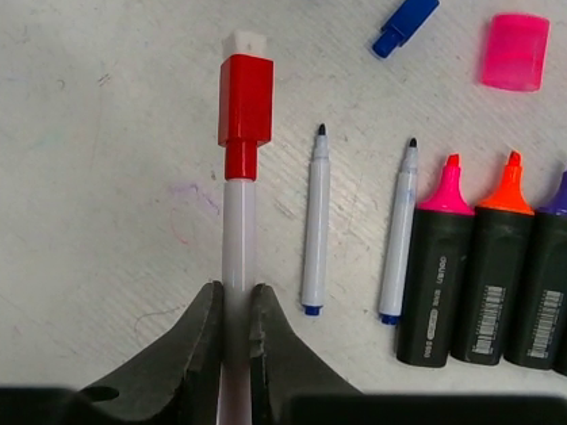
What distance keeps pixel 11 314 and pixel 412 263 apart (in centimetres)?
19.0

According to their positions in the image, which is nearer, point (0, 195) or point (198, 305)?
point (198, 305)

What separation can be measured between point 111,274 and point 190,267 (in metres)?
0.037

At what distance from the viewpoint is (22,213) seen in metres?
0.242

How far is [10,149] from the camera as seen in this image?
0.240 m

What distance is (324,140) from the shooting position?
0.805ft

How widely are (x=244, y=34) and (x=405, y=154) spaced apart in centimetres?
13.0

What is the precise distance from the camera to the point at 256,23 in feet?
0.812

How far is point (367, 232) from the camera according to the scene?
255 millimetres

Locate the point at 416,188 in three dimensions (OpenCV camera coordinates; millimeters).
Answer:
(61, -11, 249)

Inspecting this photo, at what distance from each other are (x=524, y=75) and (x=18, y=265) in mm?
248

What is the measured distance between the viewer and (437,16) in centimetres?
25.4

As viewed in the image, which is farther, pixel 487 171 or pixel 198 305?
pixel 487 171

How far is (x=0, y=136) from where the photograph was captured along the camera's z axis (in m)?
0.240

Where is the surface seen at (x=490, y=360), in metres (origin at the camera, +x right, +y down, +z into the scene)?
(0.097, 0.070, 0.249)

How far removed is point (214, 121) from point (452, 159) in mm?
111

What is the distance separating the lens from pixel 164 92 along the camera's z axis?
24.5 centimetres

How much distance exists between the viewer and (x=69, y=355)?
245 millimetres

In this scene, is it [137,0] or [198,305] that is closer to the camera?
[198,305]

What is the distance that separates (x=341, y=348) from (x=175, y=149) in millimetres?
123

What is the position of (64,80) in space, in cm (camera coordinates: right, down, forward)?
(-10.1, -6.0, 24.1)
